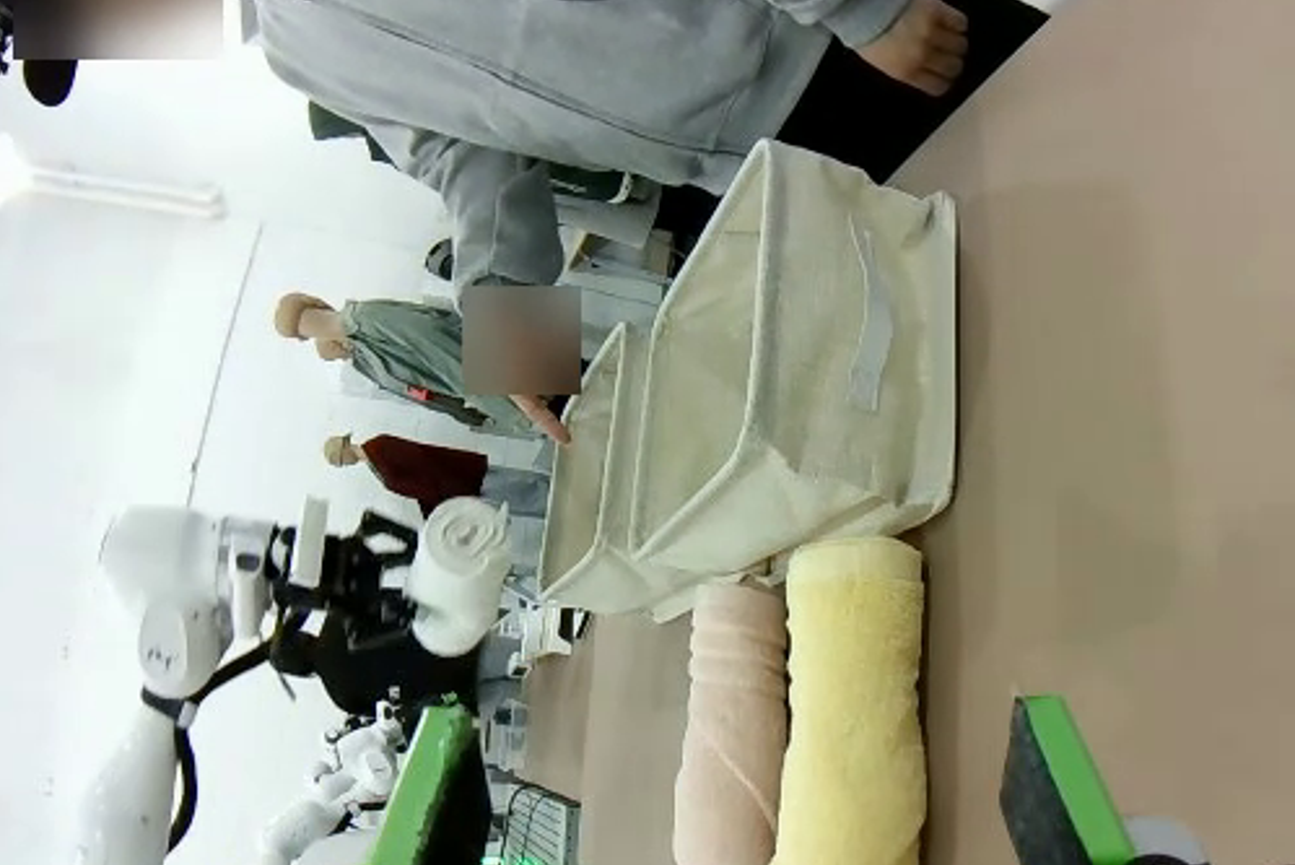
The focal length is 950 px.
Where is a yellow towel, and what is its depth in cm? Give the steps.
Position in the image: (855, 772)
Edges: (793, 728), (920, 736)
Apparent size = √((920 - 793)² + (736 - 728)²) = 127 px
Actual size ≈ 7.0 cm
Depth = focal length · actual size / apparent size = 950 · 7.0 / 127 = 52.4 cm
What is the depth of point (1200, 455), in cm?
36.2
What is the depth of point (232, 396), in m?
4.671
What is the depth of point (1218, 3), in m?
0.378
